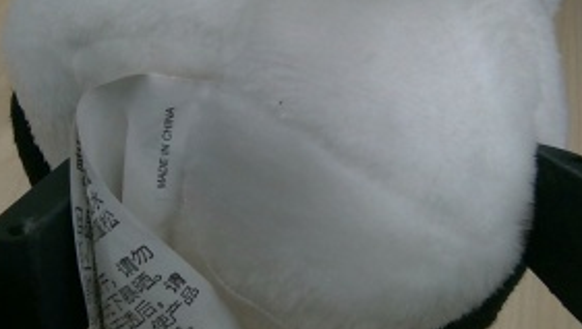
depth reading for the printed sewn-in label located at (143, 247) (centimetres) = 7
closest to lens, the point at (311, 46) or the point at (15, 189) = point at (311, 46)
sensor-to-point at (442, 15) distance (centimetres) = 8
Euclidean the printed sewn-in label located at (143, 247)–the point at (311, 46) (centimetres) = 4
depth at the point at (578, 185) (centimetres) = 7
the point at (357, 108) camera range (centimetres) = 6
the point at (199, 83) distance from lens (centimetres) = 6
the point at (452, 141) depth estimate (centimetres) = 8
